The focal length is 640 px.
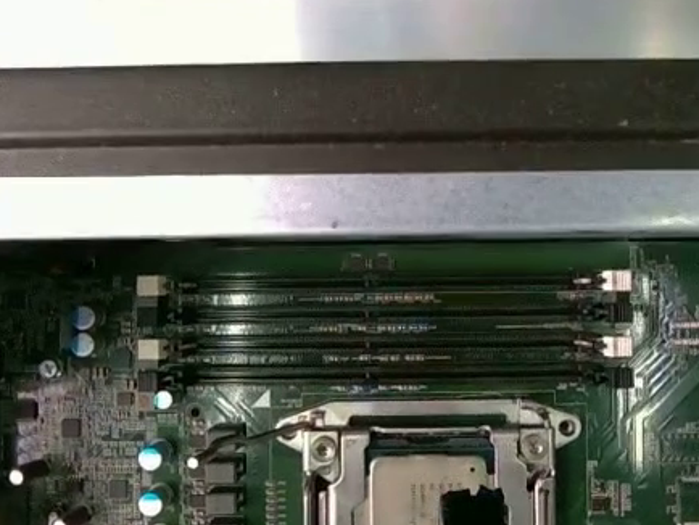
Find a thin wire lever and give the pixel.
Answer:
(248, 435)

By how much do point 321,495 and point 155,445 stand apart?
0.06 meters

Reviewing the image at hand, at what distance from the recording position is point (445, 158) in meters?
0.07

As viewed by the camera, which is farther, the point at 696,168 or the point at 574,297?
the point at 574,297

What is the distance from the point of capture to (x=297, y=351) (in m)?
0.22

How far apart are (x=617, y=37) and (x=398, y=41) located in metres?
0.08

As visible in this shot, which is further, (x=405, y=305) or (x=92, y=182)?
(x=405, y=305)

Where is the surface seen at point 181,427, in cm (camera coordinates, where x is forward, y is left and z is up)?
(22.1, 5.7, -5.6)

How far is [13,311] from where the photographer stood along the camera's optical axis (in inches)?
8.96

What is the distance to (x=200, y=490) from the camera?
0.719 feet

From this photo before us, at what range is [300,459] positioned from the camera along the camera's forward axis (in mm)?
217

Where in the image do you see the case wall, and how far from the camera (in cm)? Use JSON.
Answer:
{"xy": [400, 128], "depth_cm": 6.8}

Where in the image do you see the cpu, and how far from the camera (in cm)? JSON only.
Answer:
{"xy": [403, 504], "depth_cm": 20.6}

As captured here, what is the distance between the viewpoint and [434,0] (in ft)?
0.79

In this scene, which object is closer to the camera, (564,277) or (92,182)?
(92,182)

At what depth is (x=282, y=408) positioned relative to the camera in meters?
0.22

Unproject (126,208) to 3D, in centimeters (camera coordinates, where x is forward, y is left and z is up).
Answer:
(7.1, 2.4, 0.6)

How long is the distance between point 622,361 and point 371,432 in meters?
0.09

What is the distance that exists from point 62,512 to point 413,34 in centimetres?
20.9

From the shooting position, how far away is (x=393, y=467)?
0.679 ft
